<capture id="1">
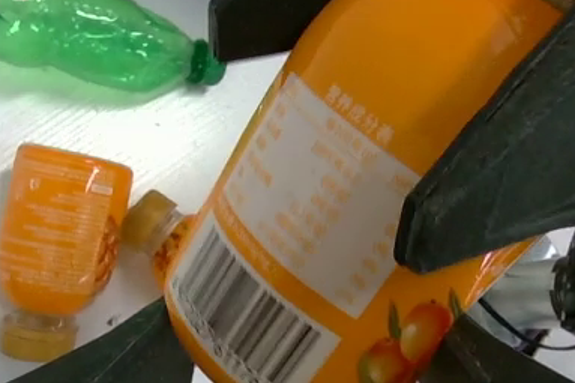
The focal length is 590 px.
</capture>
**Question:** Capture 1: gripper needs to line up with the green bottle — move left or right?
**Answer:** left

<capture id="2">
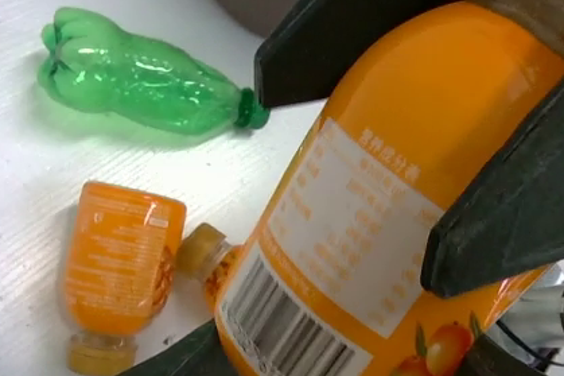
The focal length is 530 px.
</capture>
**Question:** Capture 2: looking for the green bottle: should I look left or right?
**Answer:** left

